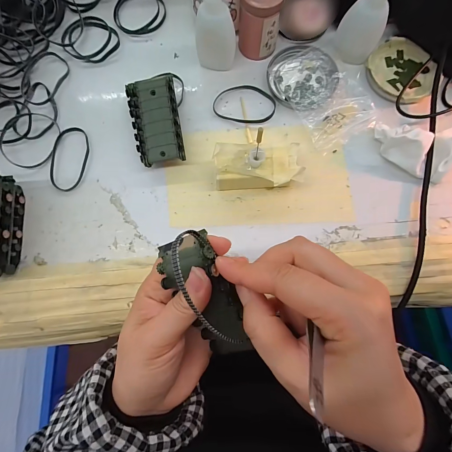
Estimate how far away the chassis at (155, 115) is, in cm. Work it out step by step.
Edge pixels: (147, 79), (164, 161)
Actual span ~ 8.9 cm
Apparent span = sqrt((164 - 147)**2 + (161 - 79)**2) = 84 px
Focal length ~ 270 px
Depth = focal length * actual span / apparent span = 270 * 8.9 / 84 = 28.6 cm
